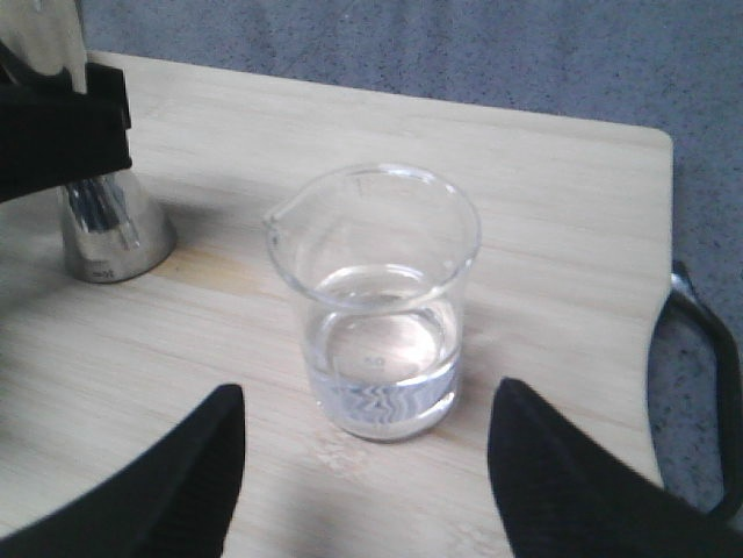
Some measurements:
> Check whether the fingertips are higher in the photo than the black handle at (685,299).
No.
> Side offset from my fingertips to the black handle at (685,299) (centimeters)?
Looks like 10.6 cm to the right.
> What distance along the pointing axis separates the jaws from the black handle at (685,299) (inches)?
Close to 3.1 in.
